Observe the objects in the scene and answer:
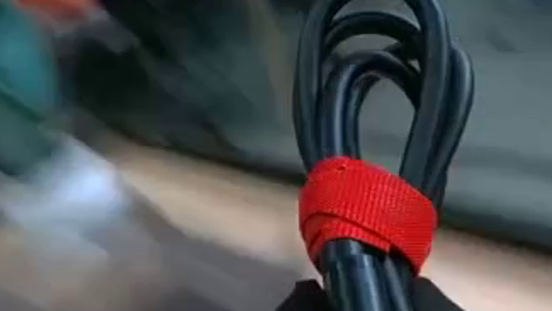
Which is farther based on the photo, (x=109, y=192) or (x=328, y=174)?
(x=109, y=192)

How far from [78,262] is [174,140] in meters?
0.241

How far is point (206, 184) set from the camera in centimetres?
58.8

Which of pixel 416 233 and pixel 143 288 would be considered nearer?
pixel 416 233

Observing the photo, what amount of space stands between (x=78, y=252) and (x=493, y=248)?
14.06 inches

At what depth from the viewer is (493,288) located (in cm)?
32.1

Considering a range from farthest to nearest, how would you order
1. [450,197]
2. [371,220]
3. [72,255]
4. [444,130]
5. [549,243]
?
[72,255] > [450,197] > [549,243] > [444,130] > [371,220]

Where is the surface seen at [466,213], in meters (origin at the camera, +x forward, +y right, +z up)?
(0.393, 0.140, -0.042)

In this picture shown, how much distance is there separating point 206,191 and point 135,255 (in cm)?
10.9

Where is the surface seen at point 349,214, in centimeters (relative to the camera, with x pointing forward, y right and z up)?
(9.5, 1.3, -1.0)

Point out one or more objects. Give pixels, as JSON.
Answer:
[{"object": "red-and-black cable", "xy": [371, 208]}]

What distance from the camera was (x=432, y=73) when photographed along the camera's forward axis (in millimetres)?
118

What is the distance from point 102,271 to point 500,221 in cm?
33.9

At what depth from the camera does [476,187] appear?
41.7 centimetres

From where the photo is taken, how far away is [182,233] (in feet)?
1.669

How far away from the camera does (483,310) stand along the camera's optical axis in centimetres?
30.8

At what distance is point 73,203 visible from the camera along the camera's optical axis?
1.588 ft

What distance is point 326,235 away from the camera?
9.5 centimetres
